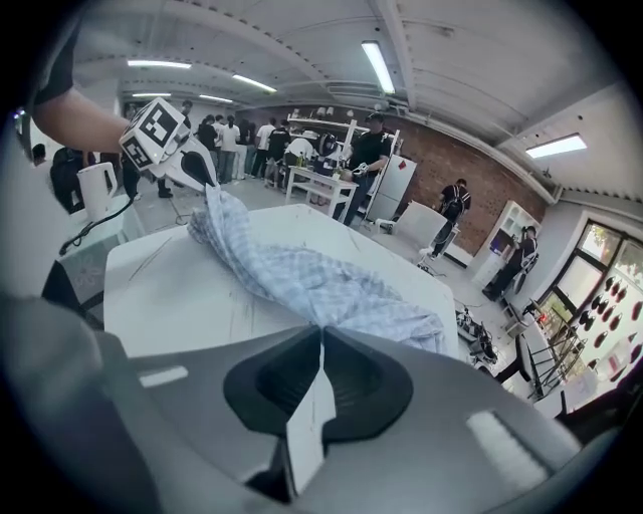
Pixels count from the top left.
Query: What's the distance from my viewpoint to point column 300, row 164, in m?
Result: 1.77 meters
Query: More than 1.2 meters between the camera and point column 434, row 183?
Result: Yes
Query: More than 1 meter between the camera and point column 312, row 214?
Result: No
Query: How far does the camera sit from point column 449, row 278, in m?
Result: 2.24 meters
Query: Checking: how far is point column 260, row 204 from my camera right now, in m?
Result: 2.49 meters
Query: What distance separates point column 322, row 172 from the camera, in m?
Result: 1.69 meters
